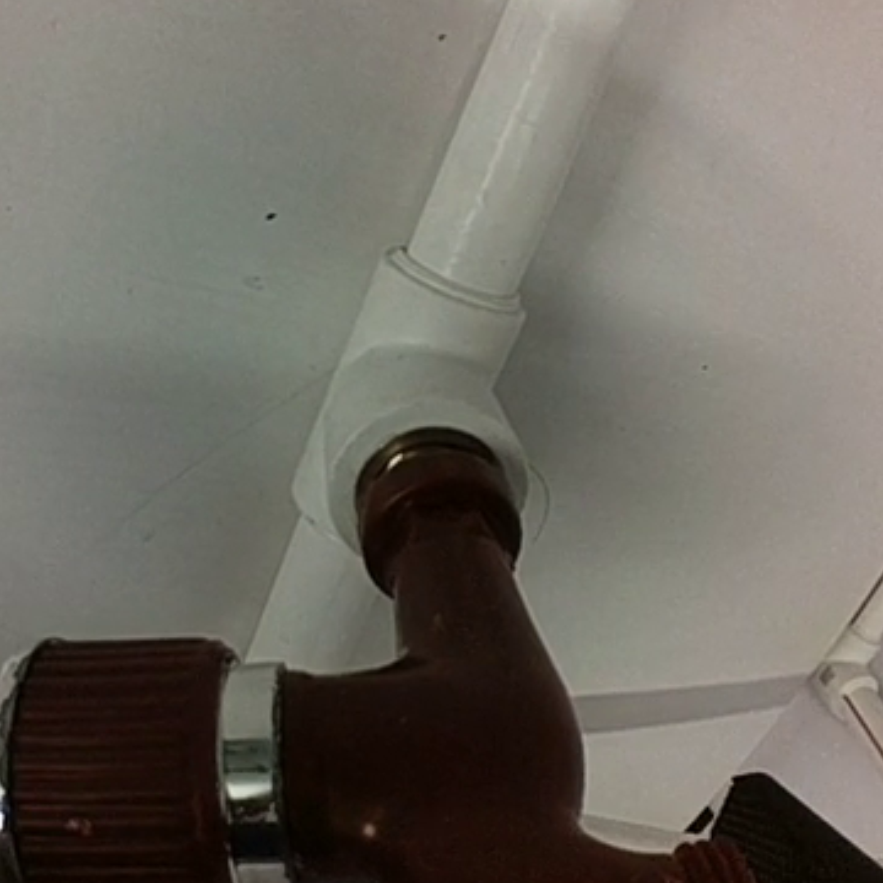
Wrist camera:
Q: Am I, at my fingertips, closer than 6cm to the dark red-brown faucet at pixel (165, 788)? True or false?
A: true
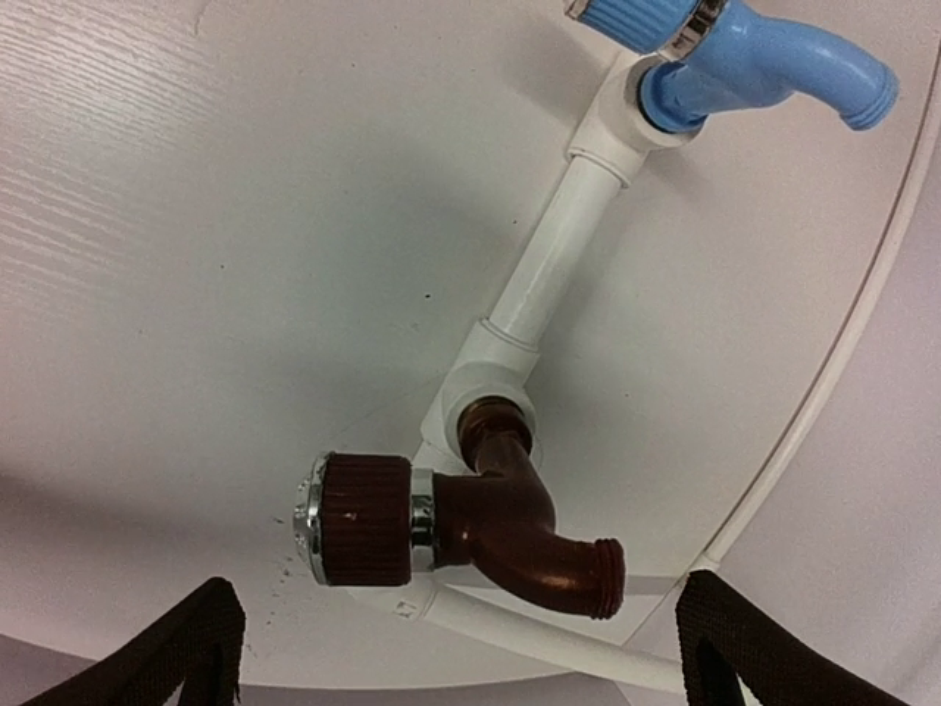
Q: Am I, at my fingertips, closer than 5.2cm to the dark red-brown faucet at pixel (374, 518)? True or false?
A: true
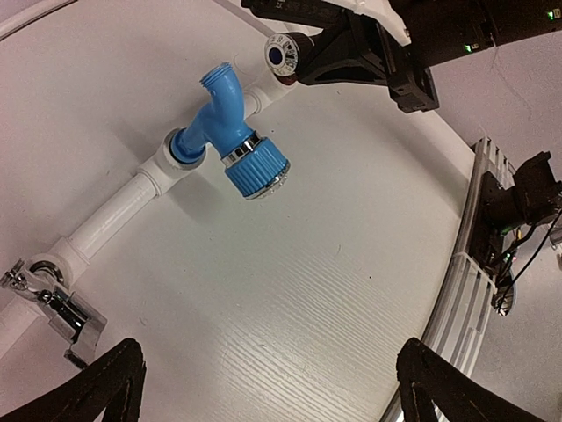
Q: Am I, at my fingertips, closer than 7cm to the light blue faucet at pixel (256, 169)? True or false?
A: false
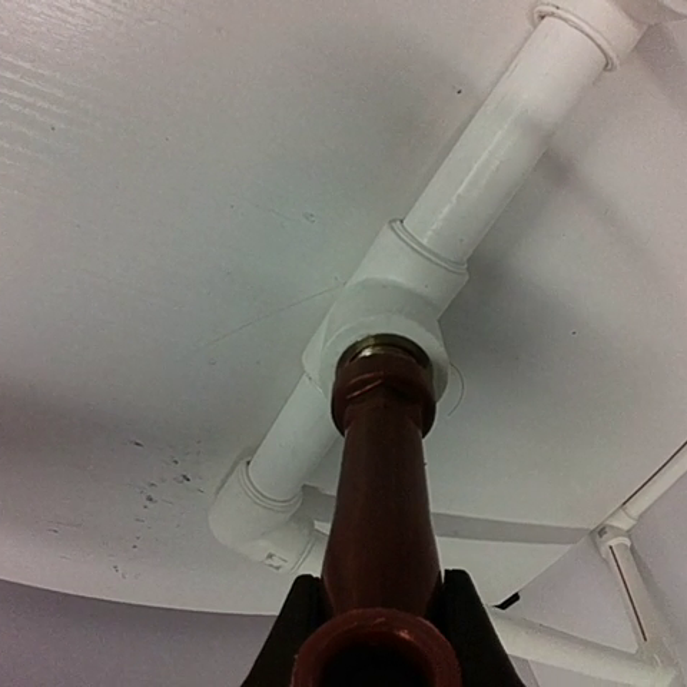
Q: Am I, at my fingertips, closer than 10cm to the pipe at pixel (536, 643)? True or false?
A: false
